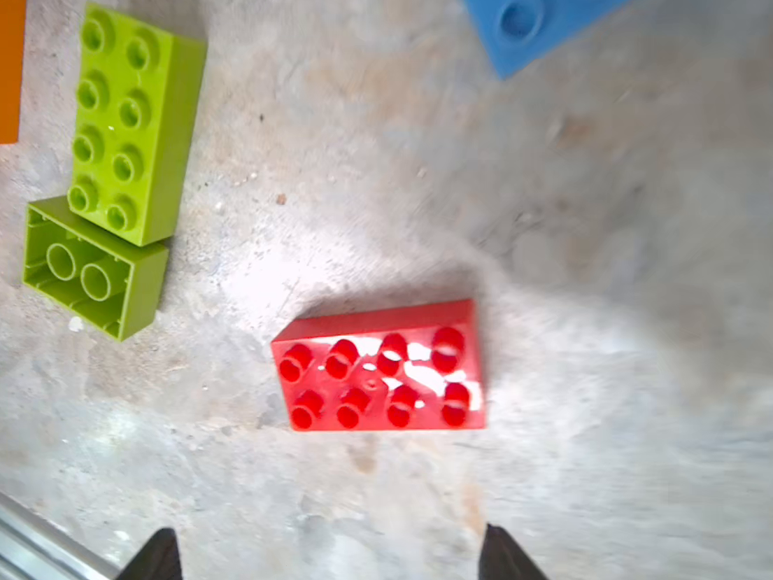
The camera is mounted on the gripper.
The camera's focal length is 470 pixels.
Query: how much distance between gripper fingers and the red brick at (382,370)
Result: Roughly 6.1 centimeters.
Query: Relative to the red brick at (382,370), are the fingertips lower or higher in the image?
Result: Lower.
